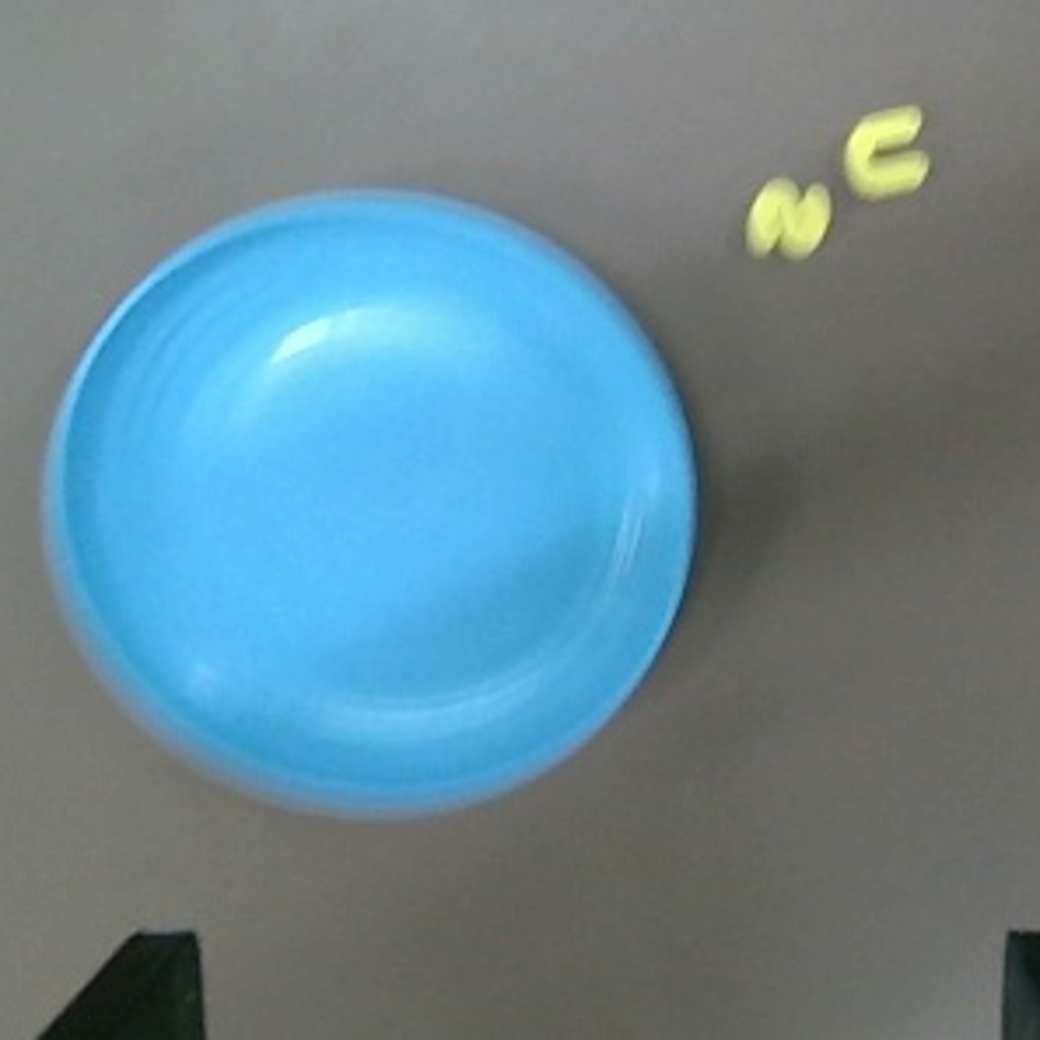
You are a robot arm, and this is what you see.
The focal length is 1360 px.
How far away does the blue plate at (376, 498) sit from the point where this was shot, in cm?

44.2 cm.

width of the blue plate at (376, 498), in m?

0.199 m.

